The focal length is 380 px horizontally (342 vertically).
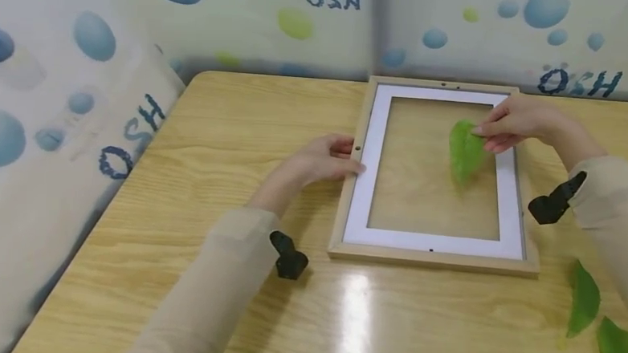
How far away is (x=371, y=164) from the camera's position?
51.1 centimetres

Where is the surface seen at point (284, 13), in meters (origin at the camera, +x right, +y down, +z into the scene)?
(-0.044, -0.268, 0.570)

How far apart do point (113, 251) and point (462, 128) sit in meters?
0.446

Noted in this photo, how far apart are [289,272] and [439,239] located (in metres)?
0.170

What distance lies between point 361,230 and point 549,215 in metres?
0.213

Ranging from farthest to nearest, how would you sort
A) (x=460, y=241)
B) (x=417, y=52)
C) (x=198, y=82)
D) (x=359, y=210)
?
(x=198, y=82) > (x=417, y=52) > (x=359, y=210) > (x=460, y=241)

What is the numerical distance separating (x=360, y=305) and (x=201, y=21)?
0.519 meters

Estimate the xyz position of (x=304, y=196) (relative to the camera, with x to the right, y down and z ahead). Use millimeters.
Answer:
(-11, 30, 521)

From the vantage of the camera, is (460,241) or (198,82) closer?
(460,241)

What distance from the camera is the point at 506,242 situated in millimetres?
416

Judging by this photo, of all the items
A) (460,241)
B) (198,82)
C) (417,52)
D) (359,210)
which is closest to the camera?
(460,241)

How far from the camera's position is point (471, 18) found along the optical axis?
0.502 meters

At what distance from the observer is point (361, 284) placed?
0.437 metres

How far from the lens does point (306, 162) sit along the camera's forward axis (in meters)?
0.438

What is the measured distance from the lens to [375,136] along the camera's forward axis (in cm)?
53.4

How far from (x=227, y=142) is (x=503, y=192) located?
15.45 inches

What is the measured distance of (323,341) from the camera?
1.365 ft

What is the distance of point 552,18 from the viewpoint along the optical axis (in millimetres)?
460

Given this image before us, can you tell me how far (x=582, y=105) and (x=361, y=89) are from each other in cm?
37.1

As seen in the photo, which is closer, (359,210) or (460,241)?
(460,241)

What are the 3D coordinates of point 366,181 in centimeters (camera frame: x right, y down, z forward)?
(6.8, 0.8, 49.7)

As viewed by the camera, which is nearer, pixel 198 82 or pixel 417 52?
pixel 417 52

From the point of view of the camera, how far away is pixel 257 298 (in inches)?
17.94
